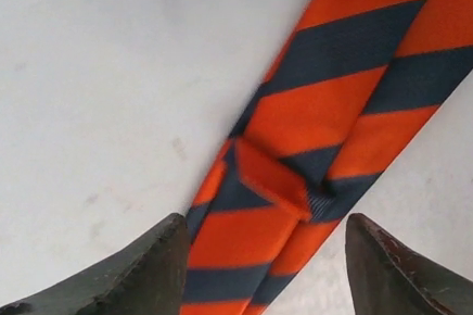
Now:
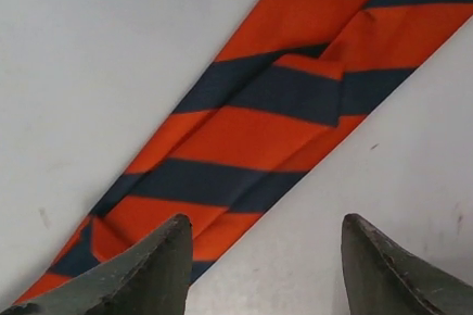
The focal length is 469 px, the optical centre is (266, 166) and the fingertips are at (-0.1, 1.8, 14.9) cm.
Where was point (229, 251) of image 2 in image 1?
[397, 159]
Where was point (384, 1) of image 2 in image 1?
out of view
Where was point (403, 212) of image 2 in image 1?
out of view
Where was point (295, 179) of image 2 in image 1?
out of view
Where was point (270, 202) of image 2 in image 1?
[446, 90]
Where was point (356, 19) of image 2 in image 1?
out of view
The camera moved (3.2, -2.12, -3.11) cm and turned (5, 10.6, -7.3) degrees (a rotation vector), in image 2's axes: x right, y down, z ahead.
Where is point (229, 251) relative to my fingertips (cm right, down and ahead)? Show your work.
In image 1: (397, 159)
Lens distortion: small
Without the rotation = (397, 159) rotated by (-5, -10.6, 7.3) degrees = (305, 210)
Disparity in x = 305 - 229 = 76 px
Pixels from centre = 305 - 266 = 39 px
Depth = (focal length * move right - pixels from centre * move ahead) / disparity = (469 * 3.2 - 39 * (-3.11)) / 76 = (1500.8 - (-121.29)) / 76 = 1622.09 / 76 = 21.3 cm
Right of the camera = (x - centre x) * depth / focal length = (229 - 266) * 21.3 / 469 = -1.7 cm
Down from the camera = (y - centre y) * depth / focal length = (251 - 166) * 21.3 / 469 = 3.9 cm
From the fingertips = (right, down, depth) - fingertips = (-1.7, 3.9, 21.3) - (-0.1, 1.8, 14.9) = (-1.6, 2.1, 6.4) cm
Between the fingers? no
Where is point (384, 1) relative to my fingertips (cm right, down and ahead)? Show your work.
In image 1: out of view, so can't triangulate
Depth by eye ≈ 17.3 cm
Right of the camera = (x - centre x) * depth / focal length = (384 - 266) * 17.3 / 469 = 4.4 cm
Down from the camera = (y - centre y) * depth / focal length = (1 - 166) * 17.3 / 469 = -6.1 cm
From the fingertips = (right, down, depth) - fingertips = (4.4, -6.1, 17.3) - (-0.1, 1.8, 14.9) = (4.5, -7.9, 2.4) cm
Between the fingers? no
